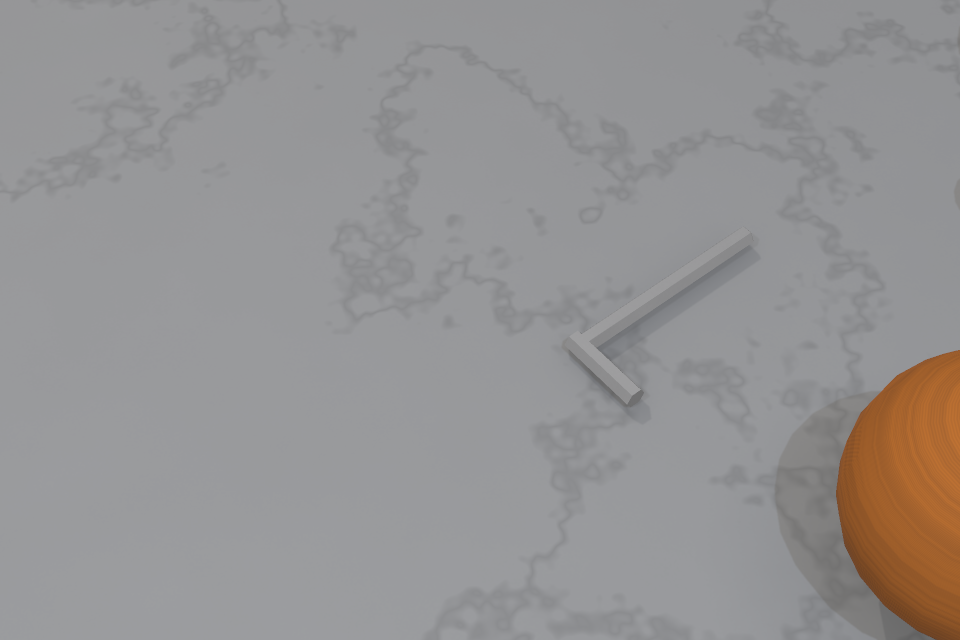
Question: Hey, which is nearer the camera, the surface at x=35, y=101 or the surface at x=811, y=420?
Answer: the surface at x=811, y=420

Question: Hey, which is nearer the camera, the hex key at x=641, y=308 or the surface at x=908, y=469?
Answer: the surface at x=908, y=469

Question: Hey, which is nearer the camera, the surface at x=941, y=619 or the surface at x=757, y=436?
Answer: the surface at x=941, y=619

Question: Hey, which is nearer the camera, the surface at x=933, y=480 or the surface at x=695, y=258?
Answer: the surface at x=933, y=480

